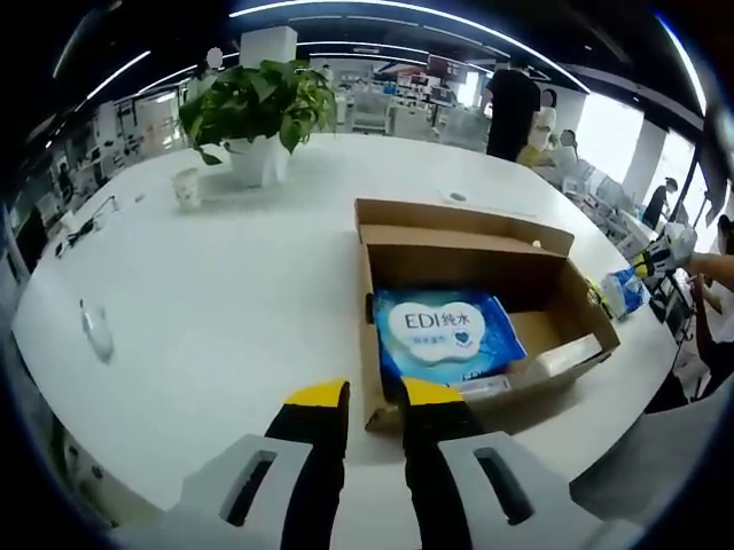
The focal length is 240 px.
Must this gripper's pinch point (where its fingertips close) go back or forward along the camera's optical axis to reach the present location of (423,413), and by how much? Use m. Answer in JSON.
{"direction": "back", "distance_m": 0.046}

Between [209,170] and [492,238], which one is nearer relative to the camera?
[492,238]

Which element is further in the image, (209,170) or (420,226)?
(209,170)

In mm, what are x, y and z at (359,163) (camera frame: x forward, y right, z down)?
(645, -45, -314)

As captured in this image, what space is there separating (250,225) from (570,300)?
528 mm

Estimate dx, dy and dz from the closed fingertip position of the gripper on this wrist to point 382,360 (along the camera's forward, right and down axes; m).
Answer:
(0.066, 0.009, 0.022)

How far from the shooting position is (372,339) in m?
0.16

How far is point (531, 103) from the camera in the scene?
139.4 centimetres

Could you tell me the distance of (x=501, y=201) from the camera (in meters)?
0.59

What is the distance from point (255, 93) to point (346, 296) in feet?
1.28

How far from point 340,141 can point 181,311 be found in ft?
2.67

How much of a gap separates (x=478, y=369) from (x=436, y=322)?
2.66 inches

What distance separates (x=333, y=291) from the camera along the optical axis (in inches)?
11.80

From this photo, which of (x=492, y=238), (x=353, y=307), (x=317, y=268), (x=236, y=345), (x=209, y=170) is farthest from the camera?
(x=209, y=170)

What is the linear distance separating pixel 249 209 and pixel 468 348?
1.467 feet

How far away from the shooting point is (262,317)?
258 mm

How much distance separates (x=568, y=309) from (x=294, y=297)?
14.79 inches

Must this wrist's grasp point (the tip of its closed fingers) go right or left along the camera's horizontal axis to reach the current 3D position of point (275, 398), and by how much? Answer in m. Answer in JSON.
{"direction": "left", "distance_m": 0.092}

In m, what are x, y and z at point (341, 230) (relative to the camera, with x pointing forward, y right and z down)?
(0.394, -0.056, -0.069)

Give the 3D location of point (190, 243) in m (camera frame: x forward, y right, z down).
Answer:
(0.335, -0.326, -0.052)

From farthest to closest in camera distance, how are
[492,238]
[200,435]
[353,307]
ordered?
1. [492,238]
2. [353,307]
3. [200,435]

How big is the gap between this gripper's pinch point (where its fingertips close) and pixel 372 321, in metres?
0.06

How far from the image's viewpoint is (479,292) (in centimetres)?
28.1

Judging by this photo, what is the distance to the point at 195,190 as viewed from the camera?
39.5 cm

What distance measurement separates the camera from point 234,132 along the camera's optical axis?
13.92 inches

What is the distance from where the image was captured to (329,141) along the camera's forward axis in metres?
0.82

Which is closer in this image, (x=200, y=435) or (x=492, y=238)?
(x=200, y=435)
